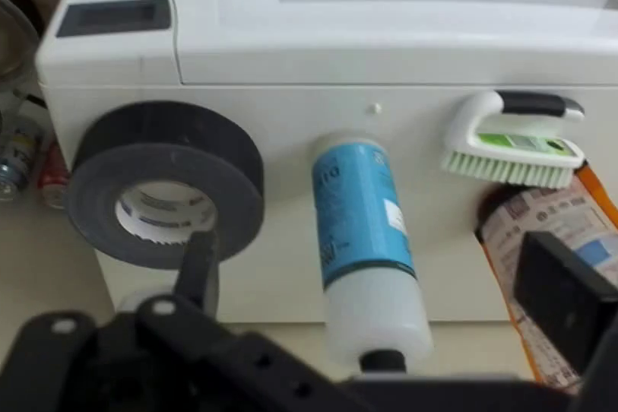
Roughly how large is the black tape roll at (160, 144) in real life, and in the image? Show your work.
Physical span ≈ 14.1 cm
Edge pixels: (69, 185), (262, 185)
Span in the image = 262 − 69 = 193 px
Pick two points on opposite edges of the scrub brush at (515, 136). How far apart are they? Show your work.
Physical span ≈ 7.0 cm
Edge pixels: (510, 183), (521, 92)
Span in the image = √((521 − 510)² + (183 − 92)²) = 92 px
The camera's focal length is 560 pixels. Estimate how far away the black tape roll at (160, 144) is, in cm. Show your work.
Depth = focal length × physical span / span in the image = 560 × 14.1 / 193 = 40.9 cm
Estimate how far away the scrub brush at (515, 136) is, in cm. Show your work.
Depth = focal length × physical span / span in the image = 560 × 7.0 / 92 = 42.6 cm
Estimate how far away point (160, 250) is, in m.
0.466
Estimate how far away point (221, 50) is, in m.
0.384
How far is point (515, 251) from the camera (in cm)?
45.9
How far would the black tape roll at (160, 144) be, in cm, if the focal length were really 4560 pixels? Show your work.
Depth = focal length × physical span / span in the image = 4560 × 14.1 / 193 = 333.1 cm
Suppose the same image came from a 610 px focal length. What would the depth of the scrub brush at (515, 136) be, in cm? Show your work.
Depth = focal length × physical span / span in the image = 610 × 7.0 / 92 = 46.4 cm
